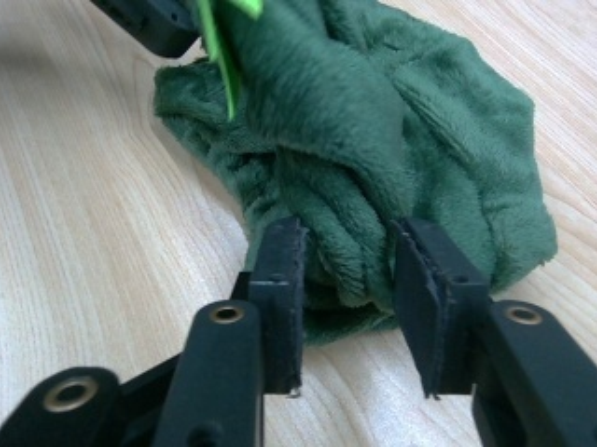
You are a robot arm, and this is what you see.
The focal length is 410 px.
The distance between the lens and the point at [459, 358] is 7.4 centimeters.
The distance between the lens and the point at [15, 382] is 13.8 centimeters.
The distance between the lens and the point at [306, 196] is 11.0 centimeters.
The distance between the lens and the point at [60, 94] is 20.7 centimeters.
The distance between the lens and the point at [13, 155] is 18.7 centimeters.
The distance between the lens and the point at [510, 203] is 13.1 centimeters.
